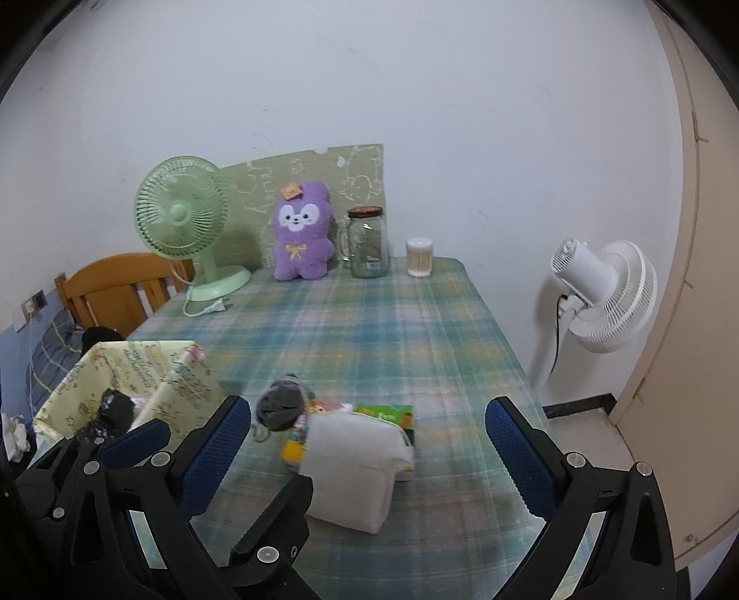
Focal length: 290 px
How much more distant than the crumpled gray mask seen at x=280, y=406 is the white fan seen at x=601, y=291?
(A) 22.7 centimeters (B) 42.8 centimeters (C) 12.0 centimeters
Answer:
(A)
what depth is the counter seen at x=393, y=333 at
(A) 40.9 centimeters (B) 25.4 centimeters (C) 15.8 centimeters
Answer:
(A)
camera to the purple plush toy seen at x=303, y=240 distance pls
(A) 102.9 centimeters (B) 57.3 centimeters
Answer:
(B)
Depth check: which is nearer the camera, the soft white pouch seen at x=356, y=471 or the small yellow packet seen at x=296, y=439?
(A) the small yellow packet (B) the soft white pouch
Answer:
(B)
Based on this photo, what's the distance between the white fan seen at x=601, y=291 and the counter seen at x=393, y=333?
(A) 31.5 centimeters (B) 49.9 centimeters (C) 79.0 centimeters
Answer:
(B)
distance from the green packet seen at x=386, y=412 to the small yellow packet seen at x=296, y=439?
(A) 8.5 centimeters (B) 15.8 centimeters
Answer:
(A)
